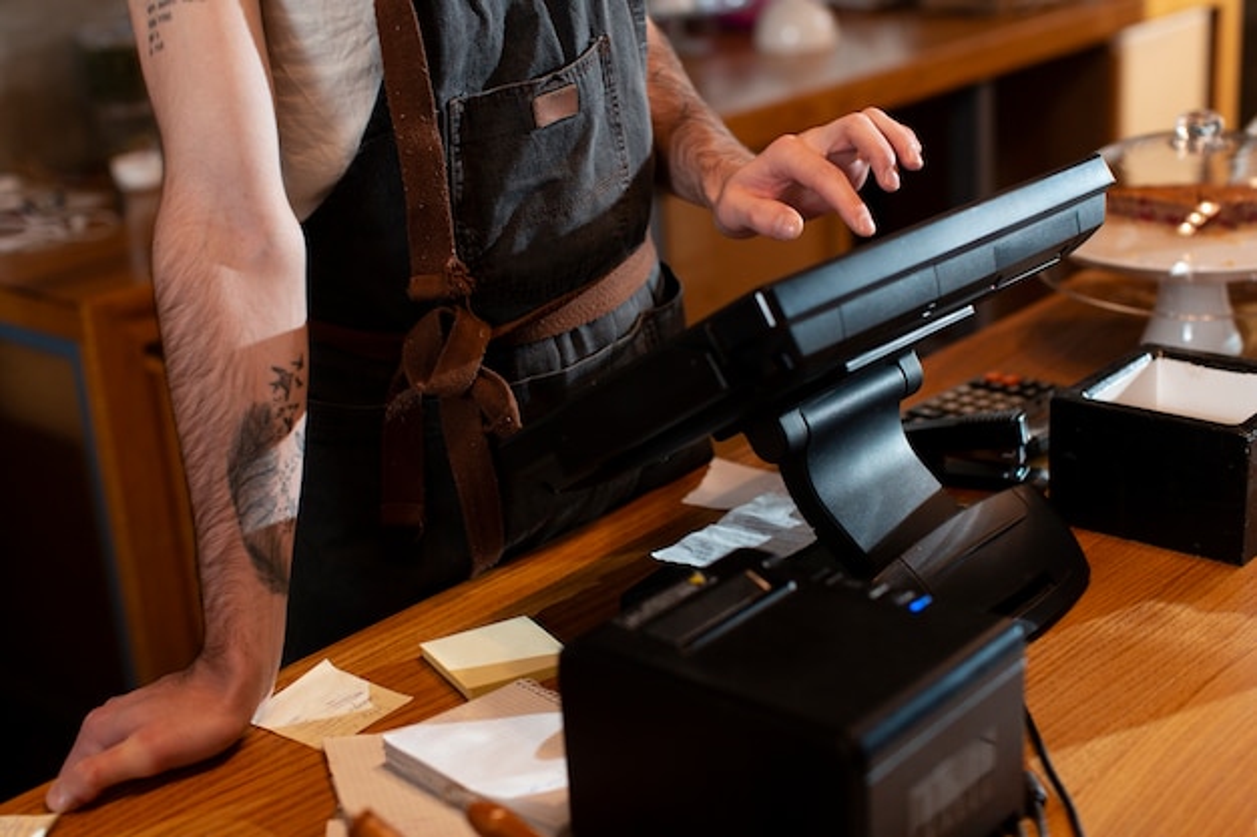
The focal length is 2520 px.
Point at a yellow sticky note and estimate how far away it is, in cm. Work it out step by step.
Pixel: (494, 655)
Opposite edges: (428, 661), (561, 647)
Size in the image = sqrt((561 - 428)**2 + (661 - 647)**2) = 134 px
True size ~ 9.0 cm
Distance from the camera = focal length * true size / size in the image = 2520 * 9.0 / 134 = 169.3 cm
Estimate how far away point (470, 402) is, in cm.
195.3
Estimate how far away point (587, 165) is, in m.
1.987
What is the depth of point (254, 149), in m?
1.662
